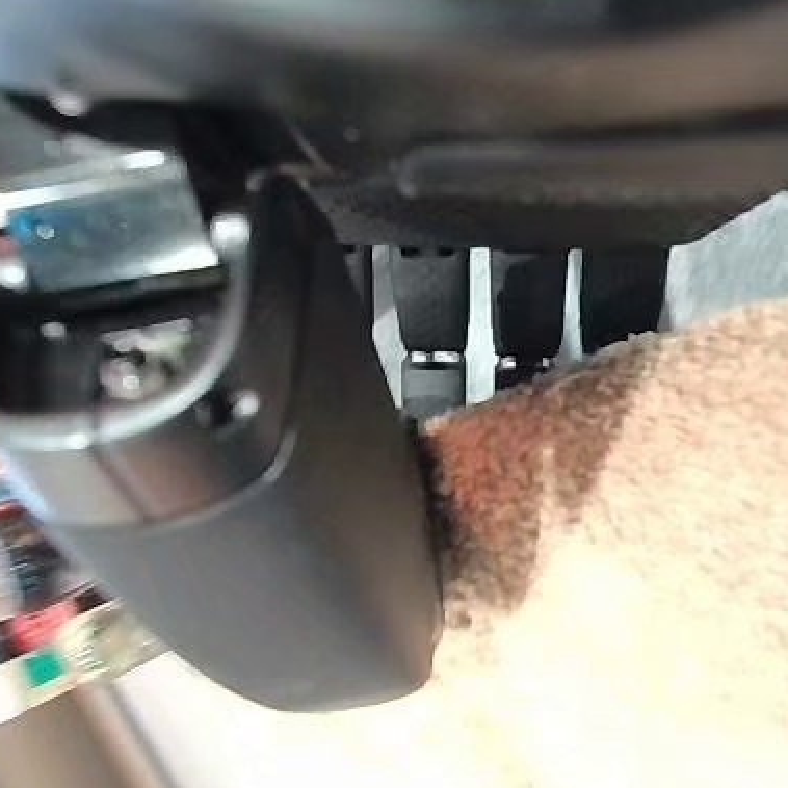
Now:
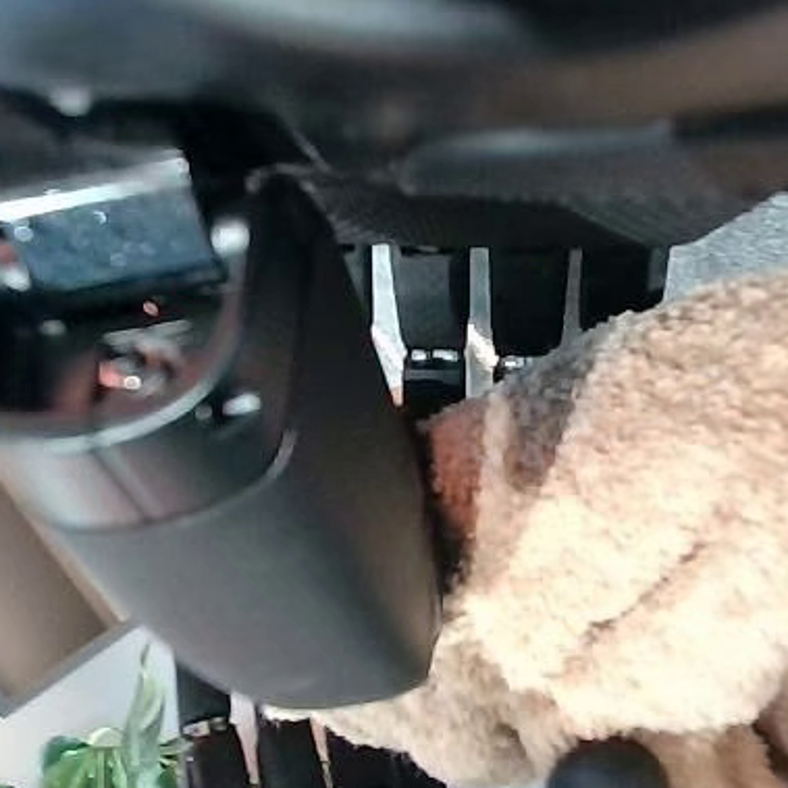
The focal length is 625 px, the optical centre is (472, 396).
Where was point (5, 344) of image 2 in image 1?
on the gripper
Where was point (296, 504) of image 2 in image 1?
on the gripper
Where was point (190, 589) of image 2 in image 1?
on the gripper
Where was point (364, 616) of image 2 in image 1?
on the gripper
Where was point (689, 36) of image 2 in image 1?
on the gripper
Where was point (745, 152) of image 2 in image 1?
on the gripper
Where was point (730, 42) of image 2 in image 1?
on the gripper
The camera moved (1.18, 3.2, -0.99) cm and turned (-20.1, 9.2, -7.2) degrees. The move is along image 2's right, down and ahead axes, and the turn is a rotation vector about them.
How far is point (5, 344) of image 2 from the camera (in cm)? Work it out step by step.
Match in image 1: it moves with the camera, so can't triangulate
Depth: about 5.7 cm
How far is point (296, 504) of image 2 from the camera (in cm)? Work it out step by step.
Match in image 1: it moves with the camera, so can't triangulate
Depth: about 6.4 cm
